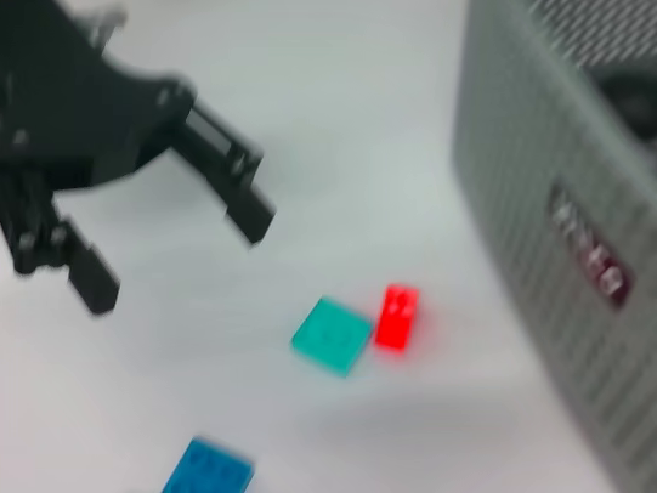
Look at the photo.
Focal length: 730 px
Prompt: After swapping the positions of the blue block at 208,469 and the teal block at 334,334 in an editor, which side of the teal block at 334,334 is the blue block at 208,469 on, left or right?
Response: right

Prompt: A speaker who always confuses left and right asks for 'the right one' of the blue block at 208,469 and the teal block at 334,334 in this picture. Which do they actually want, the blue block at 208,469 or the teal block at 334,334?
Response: the blue block

